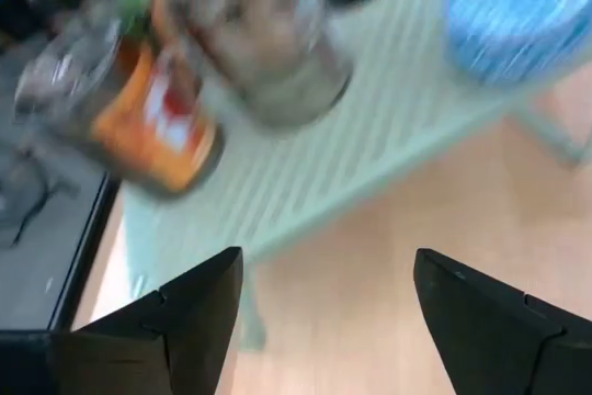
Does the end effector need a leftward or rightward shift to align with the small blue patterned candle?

right

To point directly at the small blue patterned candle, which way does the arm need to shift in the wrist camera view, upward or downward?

up

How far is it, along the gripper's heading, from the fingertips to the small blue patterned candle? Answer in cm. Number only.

5.8

